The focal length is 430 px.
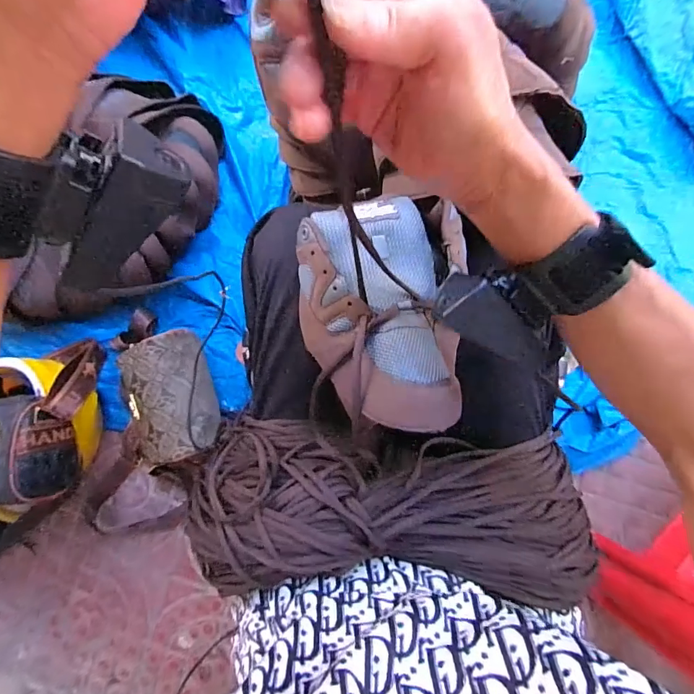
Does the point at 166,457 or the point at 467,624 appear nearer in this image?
the point at 467,624

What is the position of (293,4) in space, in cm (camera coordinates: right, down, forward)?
(-2.0, -12.5, 15.9)

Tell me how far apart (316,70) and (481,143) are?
0.244 feet

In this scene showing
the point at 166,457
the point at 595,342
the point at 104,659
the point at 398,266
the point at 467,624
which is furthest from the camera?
the point at 104,659

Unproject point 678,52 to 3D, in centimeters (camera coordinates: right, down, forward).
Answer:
(59.0, -52.4, 77.1)

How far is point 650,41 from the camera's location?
785 mm

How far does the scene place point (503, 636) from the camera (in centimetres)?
25.4

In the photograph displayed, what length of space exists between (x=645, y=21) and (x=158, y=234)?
947mm

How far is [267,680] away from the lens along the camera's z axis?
24.0 centimetres

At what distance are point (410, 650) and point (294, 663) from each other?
70 mm

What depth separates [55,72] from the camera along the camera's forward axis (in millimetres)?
127

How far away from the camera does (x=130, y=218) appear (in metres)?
0.71

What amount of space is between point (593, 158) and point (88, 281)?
37.63 inches

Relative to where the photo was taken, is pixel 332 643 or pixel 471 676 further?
pixel 332 643

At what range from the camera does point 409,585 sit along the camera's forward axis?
345 millimetres

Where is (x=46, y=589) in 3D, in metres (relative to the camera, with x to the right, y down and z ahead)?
(-0.557, 0.450, 0.799)

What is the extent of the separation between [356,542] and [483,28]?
33.8cm

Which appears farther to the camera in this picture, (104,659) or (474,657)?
(104,659)

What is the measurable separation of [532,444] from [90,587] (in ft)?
2.75

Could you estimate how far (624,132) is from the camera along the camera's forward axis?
82.0cm

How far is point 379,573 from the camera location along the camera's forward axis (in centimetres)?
36.7

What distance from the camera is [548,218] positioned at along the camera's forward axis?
0.20 m

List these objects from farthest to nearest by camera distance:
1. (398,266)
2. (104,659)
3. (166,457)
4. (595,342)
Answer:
(104,659) > (166,457) > (398,266) > (595,342)
